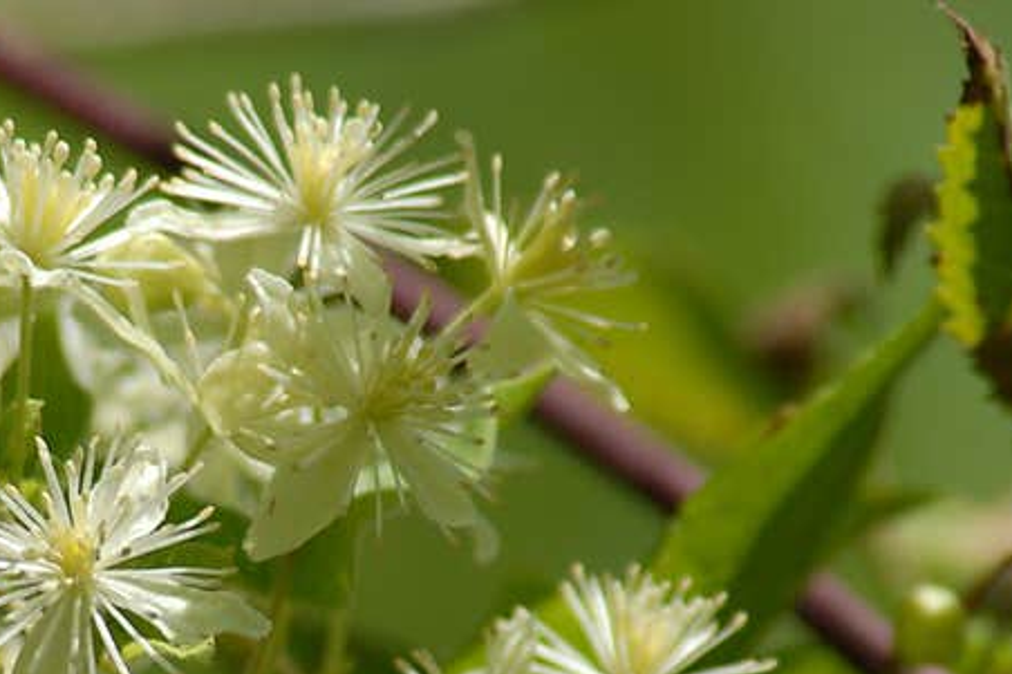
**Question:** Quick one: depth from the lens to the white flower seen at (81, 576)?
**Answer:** 23cm

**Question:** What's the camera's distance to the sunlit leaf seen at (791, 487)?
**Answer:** 25cm

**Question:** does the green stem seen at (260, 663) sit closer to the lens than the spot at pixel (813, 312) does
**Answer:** yes

